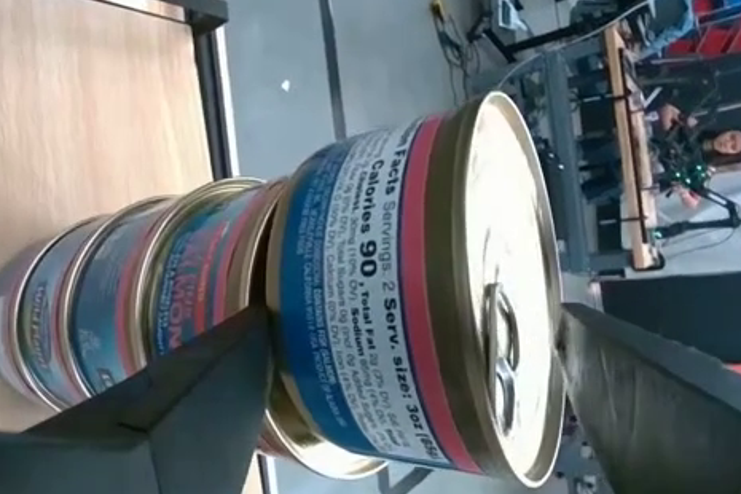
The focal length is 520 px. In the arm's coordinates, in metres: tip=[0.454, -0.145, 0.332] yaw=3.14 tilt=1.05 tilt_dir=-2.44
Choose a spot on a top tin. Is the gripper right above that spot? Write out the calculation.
Top tin: pixel (411, 290)
Where the gripper would land: (41, 341)
Gap right in the image ≈ -0.018 m (measured parallel to the ground, though from here the point appears right of the landing spot)
Gap up in the image ≈ 0.004 m
Image right, in the arm's axes = (cos(yaw), sin(yaw)) = (cos(3.14), sin(3.14)) = (-1.000, 0.002)
Image up, in the arm's axes = (-sin(yaw), cos(yaw)) = (-0.002, -1.000)
Move = gap right * image right + gap up * image up = -0.018 * (-1.000, 0.002) + 0.004 * (-0.002, -1.000) = (0.018, -0.004) m
Target = tip + move = (0.454, -0.145) + (0.018, -0.004) = (0.472, -0.149) m
Length of the move = sqrt(0.018^2 + (-0.004)^2) = 0.018 m
Lined up (within 0.02 m)? 0.018 < 0.02, so yes
